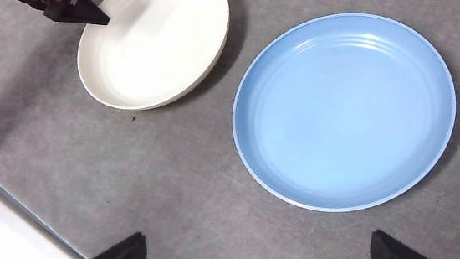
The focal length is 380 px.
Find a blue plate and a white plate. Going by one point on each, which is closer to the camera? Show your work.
Blue plate: pixel (345, 106), depth ≈ 36.5 cm
White plate: pixel (161, 43), depth ≈ 46.0 cm
Comparison: 36.5 < 46.0
Answer: blue plate
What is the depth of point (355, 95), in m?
0.37
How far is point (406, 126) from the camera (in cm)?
34.2
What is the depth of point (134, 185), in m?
0.41
